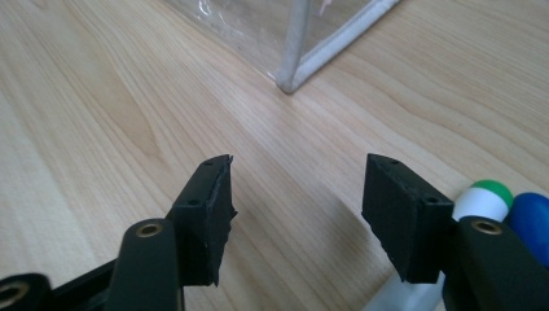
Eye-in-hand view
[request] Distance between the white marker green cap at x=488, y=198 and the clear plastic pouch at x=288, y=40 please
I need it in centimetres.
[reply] About 12.2 centimetres
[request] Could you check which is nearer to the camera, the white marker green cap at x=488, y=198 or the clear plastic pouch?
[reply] The white marker green cap
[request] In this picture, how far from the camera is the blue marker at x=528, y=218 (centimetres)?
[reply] About 10.3 centimetres
